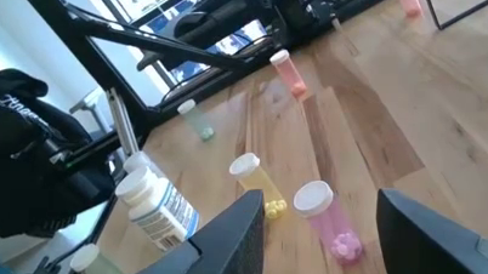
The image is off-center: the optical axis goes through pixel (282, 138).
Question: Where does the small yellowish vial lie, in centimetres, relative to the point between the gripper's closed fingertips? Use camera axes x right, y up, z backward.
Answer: (-4.6, -1.1, -22.6)

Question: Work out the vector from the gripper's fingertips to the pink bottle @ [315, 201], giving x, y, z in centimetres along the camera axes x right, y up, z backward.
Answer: (0.6, -2.2, -14.5)

